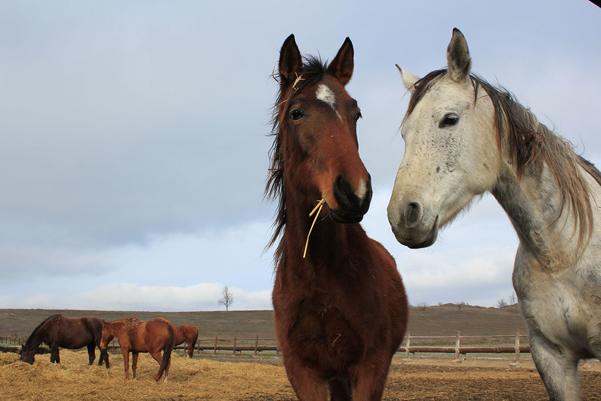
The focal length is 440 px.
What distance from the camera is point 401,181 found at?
7.26 ft

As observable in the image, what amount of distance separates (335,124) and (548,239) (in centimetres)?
144

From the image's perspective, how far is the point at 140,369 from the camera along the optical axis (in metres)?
13.2

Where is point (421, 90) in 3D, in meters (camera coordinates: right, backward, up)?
(0.74, -2.68, 0.67)

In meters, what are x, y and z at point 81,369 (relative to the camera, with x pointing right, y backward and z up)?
(-5.48, -11.00, -4.23)

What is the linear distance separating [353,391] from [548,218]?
1657 mm

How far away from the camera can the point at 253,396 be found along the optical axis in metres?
8.59

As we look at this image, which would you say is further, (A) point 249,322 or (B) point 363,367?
(A) point 249,322

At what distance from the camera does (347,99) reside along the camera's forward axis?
3021 mm

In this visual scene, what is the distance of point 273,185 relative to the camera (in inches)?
137

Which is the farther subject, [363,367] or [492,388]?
[492,388]

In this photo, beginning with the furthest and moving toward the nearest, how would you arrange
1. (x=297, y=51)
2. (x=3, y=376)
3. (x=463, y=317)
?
(x=463, y=317) → (x=3, y=376) → (x=297, y=51)

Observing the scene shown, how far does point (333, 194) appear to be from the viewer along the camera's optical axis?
2.42 m

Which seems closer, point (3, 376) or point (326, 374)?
point (326, 374)

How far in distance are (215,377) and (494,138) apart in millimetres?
10441

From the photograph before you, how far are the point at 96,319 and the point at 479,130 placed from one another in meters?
16.3

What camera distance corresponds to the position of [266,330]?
4619 centimetres

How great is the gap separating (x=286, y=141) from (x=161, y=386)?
346 inches

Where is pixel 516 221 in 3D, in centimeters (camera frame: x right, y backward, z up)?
(133, -271, -13)

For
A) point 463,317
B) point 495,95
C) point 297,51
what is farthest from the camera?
point 463,317

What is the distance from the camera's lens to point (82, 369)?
1093 cm

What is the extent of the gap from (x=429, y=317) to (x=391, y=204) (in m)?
54.7

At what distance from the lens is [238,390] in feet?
30.5
